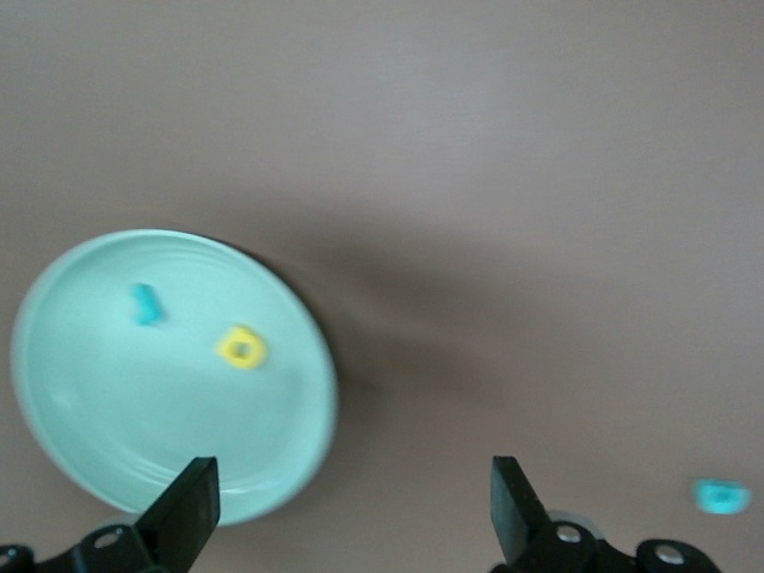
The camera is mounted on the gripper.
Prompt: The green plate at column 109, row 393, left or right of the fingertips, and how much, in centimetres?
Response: 17.7 centimetres left to line up with the green plate at column 109, row 393.

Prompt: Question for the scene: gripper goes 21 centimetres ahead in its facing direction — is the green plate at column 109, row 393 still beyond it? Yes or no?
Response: No

